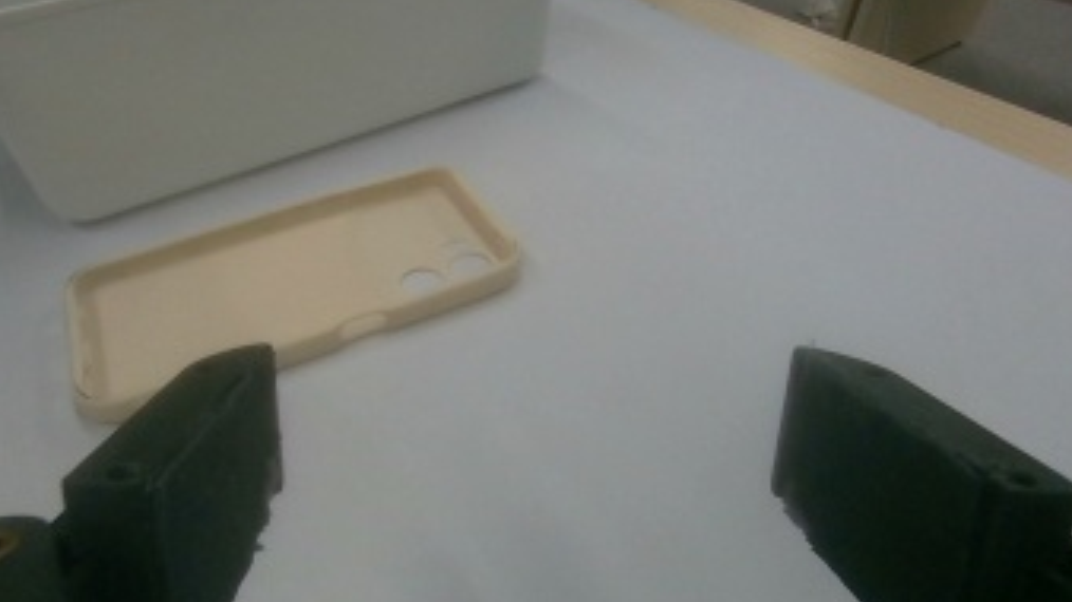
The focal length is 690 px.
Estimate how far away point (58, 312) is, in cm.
26.9
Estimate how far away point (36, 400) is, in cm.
23.8
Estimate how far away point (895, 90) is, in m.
0.410
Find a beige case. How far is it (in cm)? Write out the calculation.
Position in the image: (359, 261)
Opposite edges: (74, 354), (493, 217)
Span in pixels = √((493 − 74)² + (354 − 217)²) = 441 px
Real span ≈ 16.6 cm
Distance from the camera = focal length × real span / span in pixels = 690 × 16.6 / 441 = 26.0 cm
